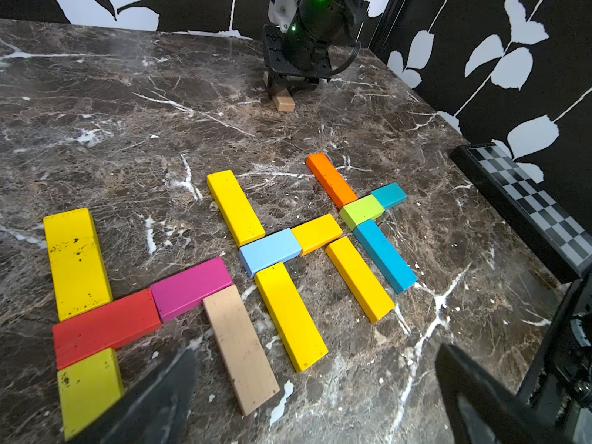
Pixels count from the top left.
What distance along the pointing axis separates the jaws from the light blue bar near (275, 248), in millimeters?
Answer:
Roughly 157mm.
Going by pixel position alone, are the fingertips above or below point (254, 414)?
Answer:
Above.
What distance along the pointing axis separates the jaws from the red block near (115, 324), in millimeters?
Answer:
Roughly 68mm.
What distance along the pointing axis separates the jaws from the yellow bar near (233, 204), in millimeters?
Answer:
Roughly 189mm.
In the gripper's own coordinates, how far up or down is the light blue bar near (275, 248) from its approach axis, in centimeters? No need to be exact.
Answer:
6cm down.
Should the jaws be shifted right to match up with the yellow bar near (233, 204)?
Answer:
Nope.
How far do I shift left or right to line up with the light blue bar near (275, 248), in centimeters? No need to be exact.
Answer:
4cm left.
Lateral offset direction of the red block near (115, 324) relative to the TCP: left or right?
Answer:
Left.
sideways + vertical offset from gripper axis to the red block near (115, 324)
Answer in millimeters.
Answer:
146mm left, 63mm down.
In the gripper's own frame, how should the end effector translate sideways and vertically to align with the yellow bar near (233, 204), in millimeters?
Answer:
87mm left, 26mm down.
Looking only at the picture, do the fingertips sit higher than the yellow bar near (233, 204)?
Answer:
Nope.
